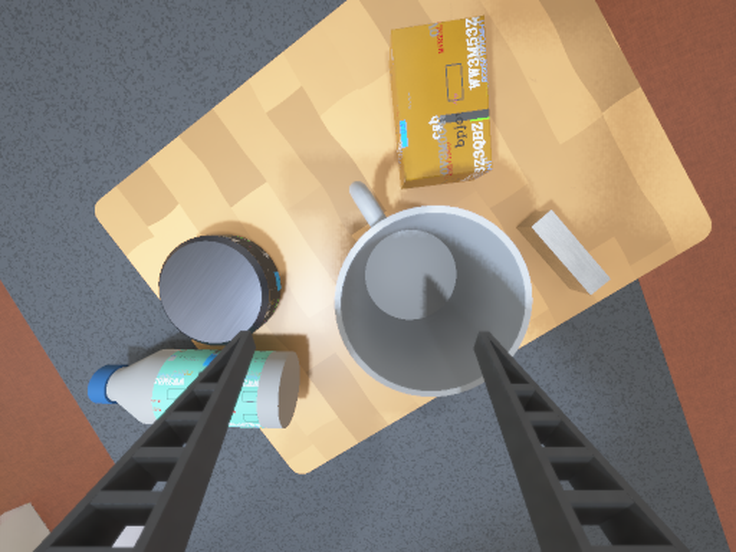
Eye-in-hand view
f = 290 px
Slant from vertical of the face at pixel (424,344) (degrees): 4
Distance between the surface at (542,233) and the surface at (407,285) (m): 0.105
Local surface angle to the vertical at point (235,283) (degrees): 90
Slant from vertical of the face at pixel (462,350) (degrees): 4
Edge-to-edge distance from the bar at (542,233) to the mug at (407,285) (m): 0.051
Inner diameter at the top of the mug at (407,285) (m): 0.087
